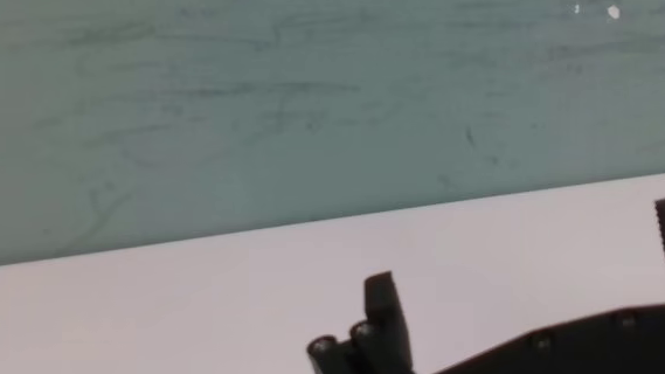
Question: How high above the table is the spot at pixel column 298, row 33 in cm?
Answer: Its height is 13.2 cm.

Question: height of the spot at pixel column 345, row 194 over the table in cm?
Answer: Its height is 1.6 cm.

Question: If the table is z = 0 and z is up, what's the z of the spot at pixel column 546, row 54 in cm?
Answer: It's 9.9 cm up.

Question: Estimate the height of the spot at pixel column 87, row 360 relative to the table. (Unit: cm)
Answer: It's 0.0 cm up.

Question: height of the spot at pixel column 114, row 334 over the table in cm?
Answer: Its height is 0.0 cm.

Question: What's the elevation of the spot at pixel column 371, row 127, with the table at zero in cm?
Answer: It's 6.3 cm up.

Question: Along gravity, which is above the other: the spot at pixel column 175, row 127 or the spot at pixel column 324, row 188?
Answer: The spot at pixel column 175, row 127 is higher.

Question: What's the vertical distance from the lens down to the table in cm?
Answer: It's 20.2 cm up.

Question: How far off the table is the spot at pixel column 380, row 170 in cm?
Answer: It's 3.0 cm up.

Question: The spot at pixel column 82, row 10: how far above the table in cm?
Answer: It's 16.1 cm up.

